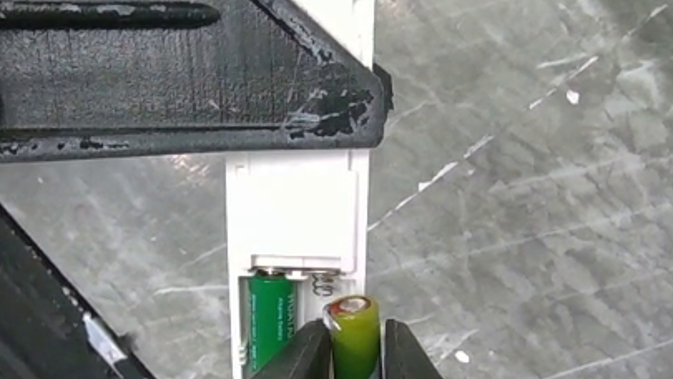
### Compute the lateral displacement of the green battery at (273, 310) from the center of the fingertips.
Should be 0.016 m left.

